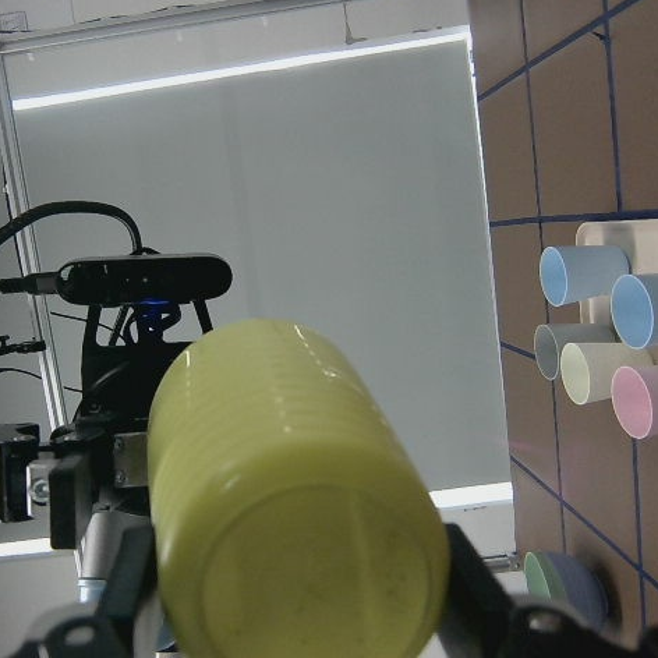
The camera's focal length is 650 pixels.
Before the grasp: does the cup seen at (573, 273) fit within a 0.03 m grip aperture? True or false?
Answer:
false
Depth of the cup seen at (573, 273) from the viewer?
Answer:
The cup seen at (573, 273) sits about 787 mm away.
